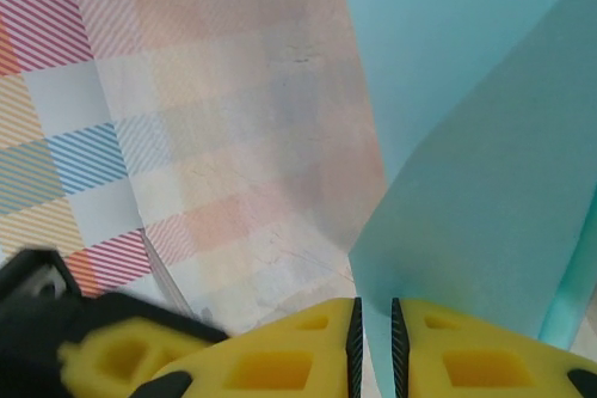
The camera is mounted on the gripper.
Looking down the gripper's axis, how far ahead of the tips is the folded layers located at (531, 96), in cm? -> 1.1
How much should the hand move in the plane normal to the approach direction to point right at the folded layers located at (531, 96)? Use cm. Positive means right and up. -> [2.8, 4.3]
